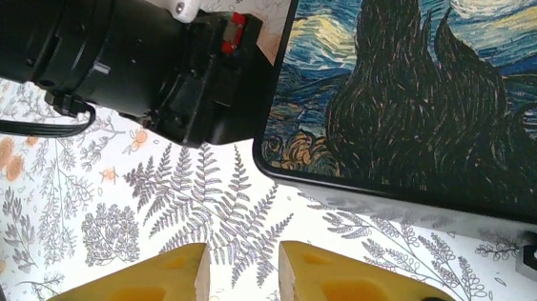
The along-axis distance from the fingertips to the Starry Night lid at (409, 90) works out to 6.5 centimeters.
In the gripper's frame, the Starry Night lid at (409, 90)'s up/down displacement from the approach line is 2.0 centimeters up.
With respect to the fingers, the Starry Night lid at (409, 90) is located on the right.
